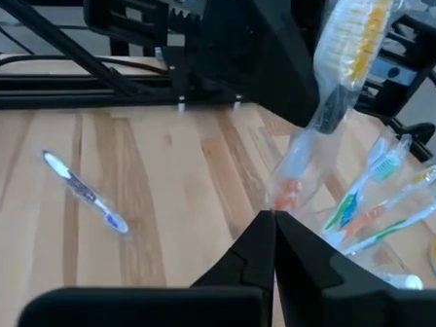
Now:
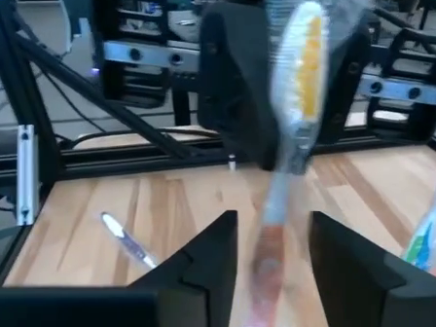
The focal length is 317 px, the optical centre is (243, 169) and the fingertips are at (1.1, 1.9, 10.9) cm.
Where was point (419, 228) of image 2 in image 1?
[352, 187]
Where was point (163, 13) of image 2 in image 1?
out of view
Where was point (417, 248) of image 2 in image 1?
[348, 204]
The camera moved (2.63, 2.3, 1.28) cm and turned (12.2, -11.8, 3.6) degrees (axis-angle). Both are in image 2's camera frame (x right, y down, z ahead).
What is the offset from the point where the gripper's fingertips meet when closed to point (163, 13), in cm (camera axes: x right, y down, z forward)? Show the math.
Match in image 1: out of view, so can't triangulate
Depth by eye ≈ 15.1 cm
Right of the camera = (x − centre x) × depth / focal length = (163 − 243) × 15.1 / 317 = -3.8 cm
Down from the camera = (y − centre y) × depth / focal length = (13 − 169) × 15.1 / 317 = -7.4 cm
Offset = (right, down, depth) − fingertips = (-3.8, -7.4, 15.1) − (1.1, 1.9, 10.9) = (-4.9, -9.3, 4.2) cm
Between the fingers? no
